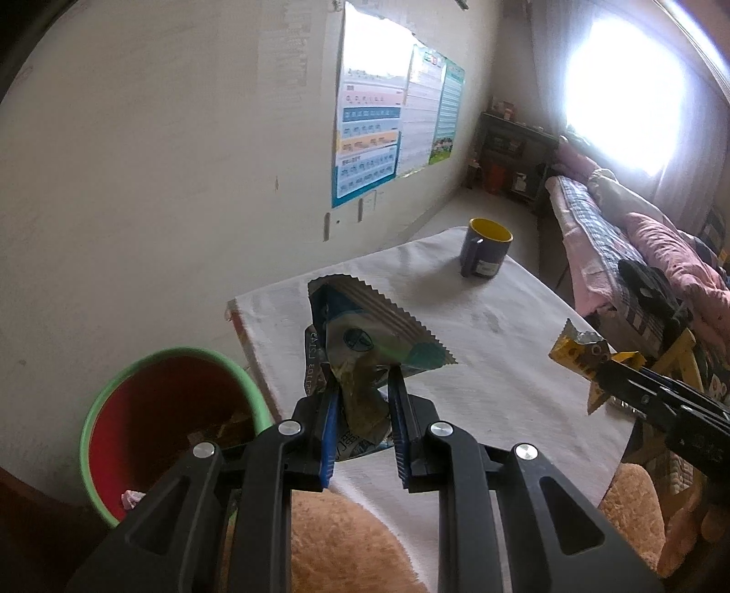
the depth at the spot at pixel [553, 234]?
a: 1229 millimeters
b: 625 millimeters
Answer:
a
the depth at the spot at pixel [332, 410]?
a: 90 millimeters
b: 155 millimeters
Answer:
a
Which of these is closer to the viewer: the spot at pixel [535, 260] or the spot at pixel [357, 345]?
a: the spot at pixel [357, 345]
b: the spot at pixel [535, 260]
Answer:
a
